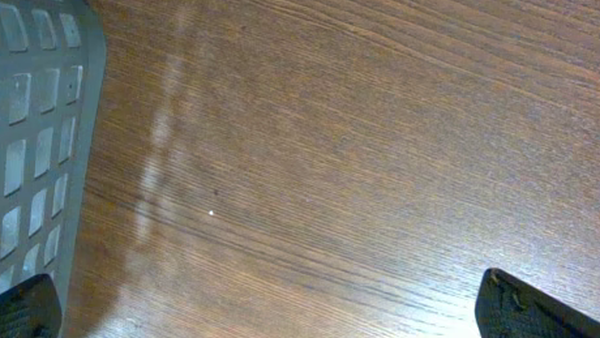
As far as I can tell, the spot at pixel (24,221) is 21.2 cm from the camera.
The additional distance from the camera to the spot at pixel (209,242), beyond the spot at pixel (373,33), is 5.6 cm.
Of the spot at pixel (228,21) and the spot at pixel (415,300), the camera is farther from the spot at pixel (415,300).
The distance between the lens and the spot at pixel (155,98) is 27.2 cm.
distance from the spot at pixel (24,221) to the spot at pixel (415,300) is roughly 24.3 cm
